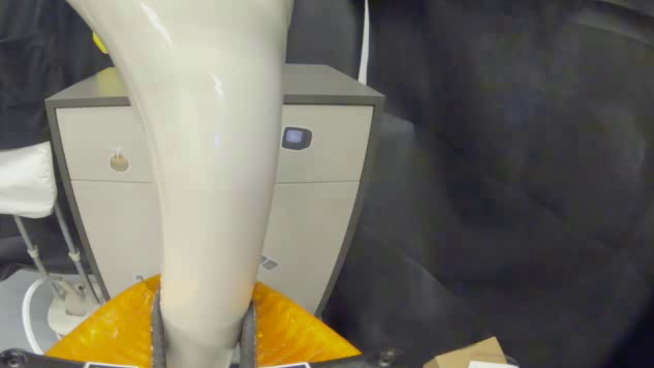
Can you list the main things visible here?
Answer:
Glossy white curved object, orange gripper fingers, cabinet, black fabric, cardboard piece, white item on metal legs
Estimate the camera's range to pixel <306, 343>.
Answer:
9.7cm
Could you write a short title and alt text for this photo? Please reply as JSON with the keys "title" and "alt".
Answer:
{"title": "Gripping a Glossy White Shape", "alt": "A glossy, curved white object rises between orange gripper fingers, with a pale cabinet with dark edges and black sheeting behind it."}
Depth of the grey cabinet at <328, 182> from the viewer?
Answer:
58.9cm
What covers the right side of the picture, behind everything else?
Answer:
Black fabric or sheeting
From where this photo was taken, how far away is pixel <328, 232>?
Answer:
65.9cm
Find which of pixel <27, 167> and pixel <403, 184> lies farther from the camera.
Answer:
pixel <403, 184>
